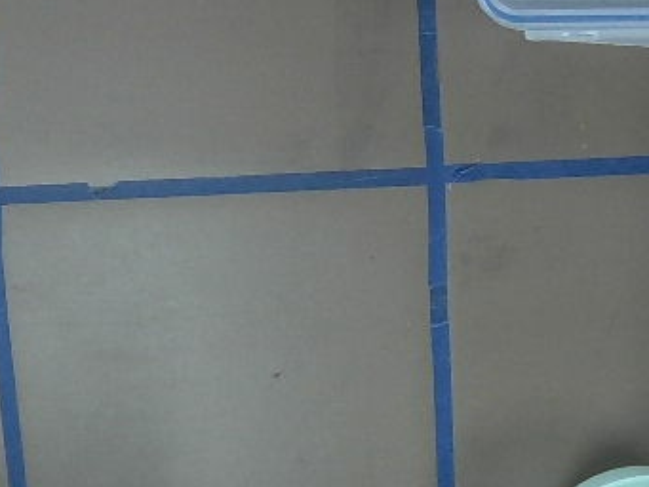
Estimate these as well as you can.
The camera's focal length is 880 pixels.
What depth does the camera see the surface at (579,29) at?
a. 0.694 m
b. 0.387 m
b.
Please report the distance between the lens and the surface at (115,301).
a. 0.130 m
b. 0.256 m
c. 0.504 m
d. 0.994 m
c.
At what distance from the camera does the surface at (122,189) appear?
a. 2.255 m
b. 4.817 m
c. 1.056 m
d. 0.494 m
d.
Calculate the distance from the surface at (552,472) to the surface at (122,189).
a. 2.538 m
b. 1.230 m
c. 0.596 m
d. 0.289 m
d.
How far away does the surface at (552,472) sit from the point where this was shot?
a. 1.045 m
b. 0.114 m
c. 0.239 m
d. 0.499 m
d.
